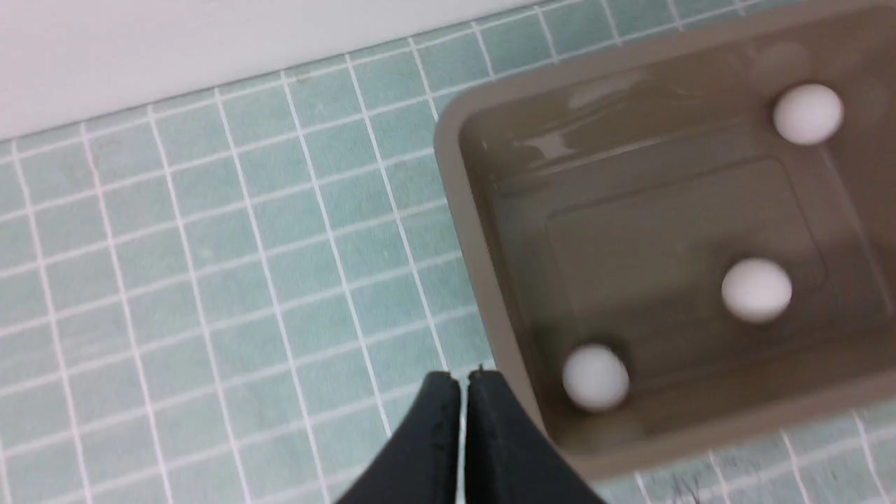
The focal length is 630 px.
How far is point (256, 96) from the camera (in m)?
0.450
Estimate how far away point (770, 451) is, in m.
0.399
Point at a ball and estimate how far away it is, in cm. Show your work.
Position in the image: (757, 289)
Opposite edges: (757, 258), (757, 323)
Size in pixels = 323 − 258 = 65 px
Physical size ≈ 4.0 cm
Depth = focal length × physical size / size in pixels = 630 × 4.0 / 65 = 38.8 cm
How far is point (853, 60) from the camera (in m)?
0.390
